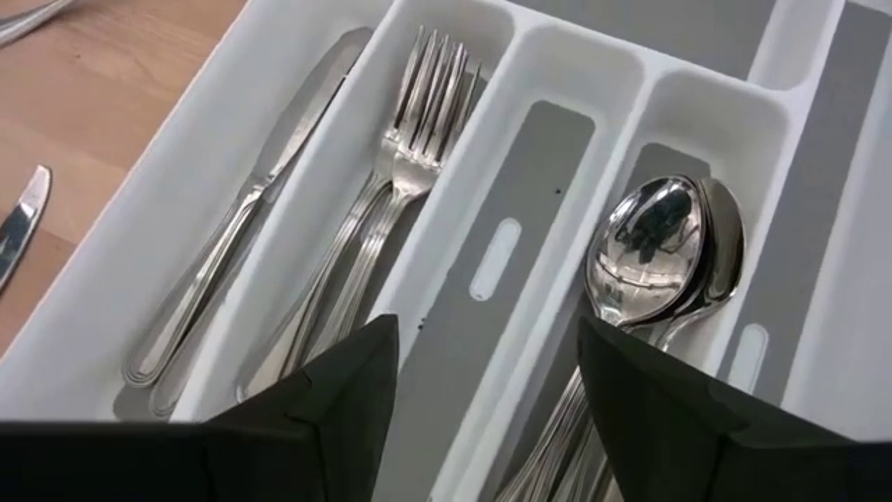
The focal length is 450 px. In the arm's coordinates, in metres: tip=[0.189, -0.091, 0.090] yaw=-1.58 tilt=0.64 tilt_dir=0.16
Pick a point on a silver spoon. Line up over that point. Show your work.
Silver spoon: at (646, 248)
Going straight down, the gripper lands at: (497, 353)
Gap right in the image ≈ 0.059 m
Gap up in the image ≈ 0.037 m
Image right, in the arm's axes = (cos(yaw), sin(yaw)) = (cos(-1.58), sin(-1.58)) = (-0.009, -1.000)
Image up, in the arm's axes = (-sin(yaw), cos(yaw)) = (1.000, -0.009)
Move = gap right × image right + gap up × image up = 0.059 × (-0.009, -1.000) + 0.037 × (1.000, -0.009) = (0.036, -0.059) m
Goal = tip + move = (0.189, -0.091) + (0.036, -0.059) = (0.225, -0.150) m
Length of the move = √(0.036² + (-0.059)²) = 0.069 m
Lined up already (within 0.02 m)? 0.069 ≥ 0.02, so no
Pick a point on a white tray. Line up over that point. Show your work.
White tray: at (714, 99)
Going straight down, the gripper lands at: (497, 353)
Gap right in the image ≈ 0.096 m
Gap up in the image ≈ 0.104 m
Image right, in the arm's axes = (cos(yaw), sin(yaw)) = (cos(-1.58), sin(-1.58)) = (-0.009, -1.000)
Image up, in the arm's axes = (-sin(yaw), cos(yaw)) = (1.000, -0.009)
Move = gap right × image right + gap up × image up = 0.096 × (-0.009, -1.000) + 0.104 × (1.000, -0.009) = (0.103, -0.097) m
Goal = tip + move = (0.189, -0.091) + (0.103, -0.097) = (0.292, -0.188) m
Length of the move = √(0.103² + (-0.097)²) = 0.141 m
Lined up already (within 0.02 m)? 0.141 ≥ 0.02, so no
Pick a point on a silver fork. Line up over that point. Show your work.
Silver fork: at (416, 154)
Going straight down, the gripper lands at: (497, 353)
Gap right in the image ≈ -0.035 m
Gap up in the image ≈ 0.092 m
Image right, in the arm's axes = (cos(yaw), sin(yaw)) = (cos(-1.58), sin(-1.58)) = (-0.009, -1.000)
Image up, in the arm's axes = (-sin(yaw), cos(yaw)) = (1.000, -0.009)
Move = gap right × image right + gap up × image up = -0.035 × (-0.009, -1.000) + 0.092 × (1.000, -0.009) = (0.092, 0.034) m
Goal = tip + move = (0.189, -0.091) + (0.092, 0.034) = (0.281, -0.057) m
Length of the move = √(0.092² + 0.034²) = 0.098 m
Lined up already (within 0.02 m)? 0.098 ≥ 0.02, so no
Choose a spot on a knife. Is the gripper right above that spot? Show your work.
Knife: at (177, 313)
Going straight down, the gripper lands at: (497, 353)
Gap right in the image ≈ -0.149 m
Gap up in the image ≈ 0.019 m
Image right, in the arm's axes = (cos(yaw), sin(yaw)) = (cos(-1.58), sin(-1.58)) = (-0.009, -1.000)
Image up, in the arm's axes = (-sin(yaw), cos(yaw)) = (1.000, -0.009)
Move = gap right × image right + gap up × image up = -0.149 × (-0.009, -1.000) + 0.019 × (1.000, -0.009) = (0.020, 0.149) m
Goal = tip + move = (0.189, -0.091) + (0.020, 0.149) = (0.209, 0.058) m
Length of the move = √(0.020² + 0.149²) = 0.150 m
Lined up (within 0.02 m)? 0.150 ≥ 0.02, so no
